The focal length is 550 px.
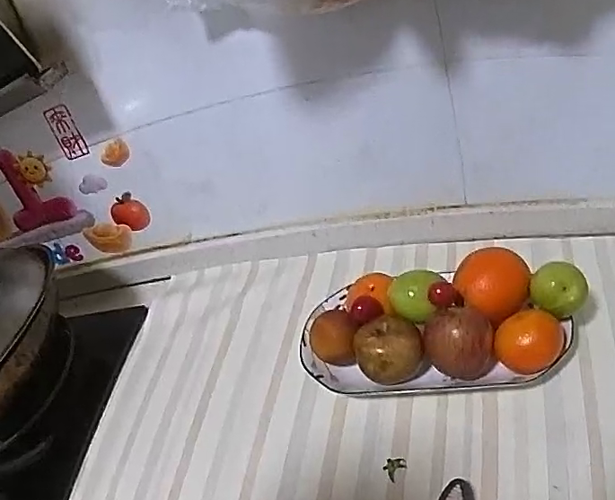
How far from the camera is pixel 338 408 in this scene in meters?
0.526

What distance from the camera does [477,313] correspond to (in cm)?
48.3

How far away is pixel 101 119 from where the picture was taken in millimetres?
663

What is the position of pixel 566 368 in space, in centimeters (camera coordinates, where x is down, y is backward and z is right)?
(10.6, -48.1, 24.7)

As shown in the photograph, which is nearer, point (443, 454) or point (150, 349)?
point (443, 454)

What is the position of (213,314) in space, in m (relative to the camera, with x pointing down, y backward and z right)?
(0.079, -0.702, -0.121)

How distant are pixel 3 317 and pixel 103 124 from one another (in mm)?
261

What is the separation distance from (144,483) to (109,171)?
40.4cm

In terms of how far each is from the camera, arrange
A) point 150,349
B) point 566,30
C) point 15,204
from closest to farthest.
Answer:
point 566,30, point 150,349, point 15,204

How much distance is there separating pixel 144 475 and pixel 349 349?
257 millimetres

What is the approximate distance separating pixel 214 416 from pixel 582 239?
0.475 metres

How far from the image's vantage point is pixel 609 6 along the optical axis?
17.94 inches

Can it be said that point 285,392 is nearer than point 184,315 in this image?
Yes

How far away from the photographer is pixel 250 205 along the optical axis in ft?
2.353

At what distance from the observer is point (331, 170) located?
2.172 feet

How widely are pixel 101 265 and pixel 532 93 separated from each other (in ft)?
2.101

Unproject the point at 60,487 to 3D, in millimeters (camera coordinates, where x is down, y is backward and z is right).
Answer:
(251, -555, -296)

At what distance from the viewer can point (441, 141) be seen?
606 mm

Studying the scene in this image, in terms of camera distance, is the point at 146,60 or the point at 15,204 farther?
the point at 15,204

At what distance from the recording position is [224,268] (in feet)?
2.526

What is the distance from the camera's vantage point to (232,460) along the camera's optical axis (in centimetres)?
51.6

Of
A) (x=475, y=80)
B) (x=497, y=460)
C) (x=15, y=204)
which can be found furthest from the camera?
(x=15, y=204)

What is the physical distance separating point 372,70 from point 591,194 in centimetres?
29.2
